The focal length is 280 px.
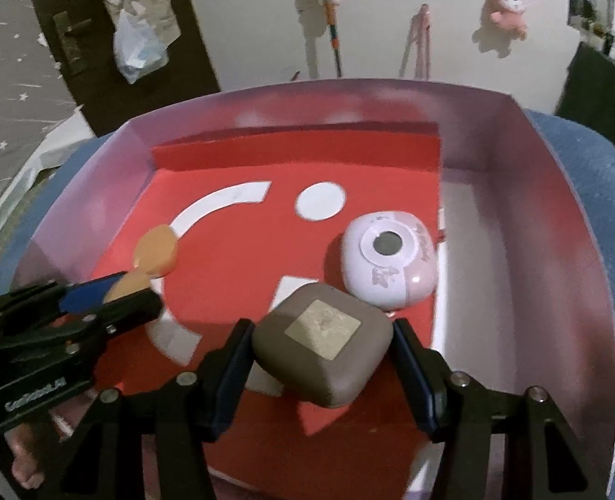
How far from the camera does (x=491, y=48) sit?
832 millimetres

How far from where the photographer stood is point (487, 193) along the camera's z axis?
0.554ft

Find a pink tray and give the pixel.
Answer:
[566, 283]

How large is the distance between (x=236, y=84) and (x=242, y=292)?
61.96 inches

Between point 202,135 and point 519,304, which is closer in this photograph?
point 519,304

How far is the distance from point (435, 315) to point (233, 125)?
19.6 centimetres

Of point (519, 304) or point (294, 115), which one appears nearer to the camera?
point (519, 304)

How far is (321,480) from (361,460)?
21mm

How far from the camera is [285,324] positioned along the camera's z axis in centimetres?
10.9

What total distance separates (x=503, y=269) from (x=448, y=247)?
0.037 meters

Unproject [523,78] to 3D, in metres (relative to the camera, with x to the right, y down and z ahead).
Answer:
(1.038, -0.848, 0.879)

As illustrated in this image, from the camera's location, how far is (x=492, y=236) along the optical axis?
15.0 cm

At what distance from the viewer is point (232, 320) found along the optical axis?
15.3 cm

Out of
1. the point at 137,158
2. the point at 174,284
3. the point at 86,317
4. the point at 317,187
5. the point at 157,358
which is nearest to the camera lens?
the point at 86,317

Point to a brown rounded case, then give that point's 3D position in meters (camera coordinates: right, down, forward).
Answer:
(322, 345), at (0.005, 0.035, 0.100)

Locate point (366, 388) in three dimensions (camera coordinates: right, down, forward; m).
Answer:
(0.027, 0.064, 0.117)

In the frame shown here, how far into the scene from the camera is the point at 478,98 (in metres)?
0.139

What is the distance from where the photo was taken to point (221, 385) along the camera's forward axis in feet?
0.250

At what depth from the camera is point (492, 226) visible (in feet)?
0.508
